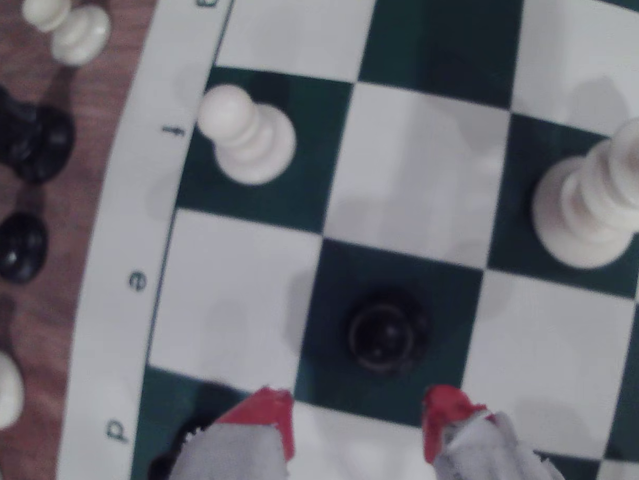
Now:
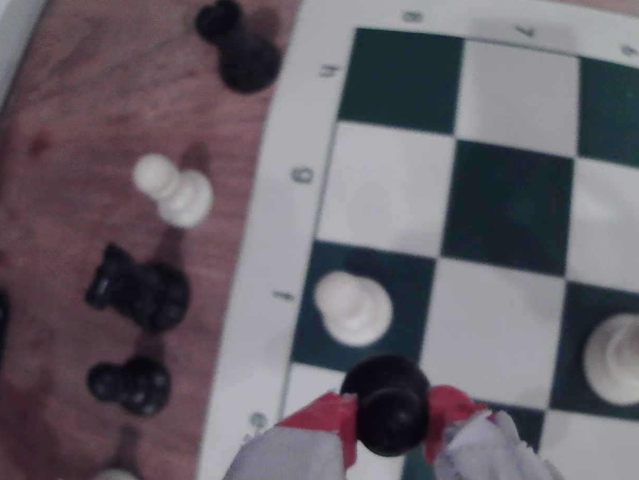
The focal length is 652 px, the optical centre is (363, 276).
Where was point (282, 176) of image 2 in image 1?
[185, 1]
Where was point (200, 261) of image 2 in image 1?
[89, 100]
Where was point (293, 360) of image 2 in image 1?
[178, 205]
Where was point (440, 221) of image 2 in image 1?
[360, 42]
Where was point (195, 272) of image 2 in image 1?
[82, 113]
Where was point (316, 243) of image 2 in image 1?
[214, 69]
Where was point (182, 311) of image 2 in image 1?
[64, 157]
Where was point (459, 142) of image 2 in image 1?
out of view
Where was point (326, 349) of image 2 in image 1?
[215, 188]
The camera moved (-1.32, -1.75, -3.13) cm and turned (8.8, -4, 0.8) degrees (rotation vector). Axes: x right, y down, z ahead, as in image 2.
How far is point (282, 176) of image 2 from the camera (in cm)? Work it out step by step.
Same point in image 1: (185, 1)
Lens distortion: too large to triangulate
Estimated depth: about 19.7 cm
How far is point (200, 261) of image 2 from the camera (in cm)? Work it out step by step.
Same point in image 1: (89, 100)
Lens distortion: too large to triangulate
Estimated depth: about 19.7 cm
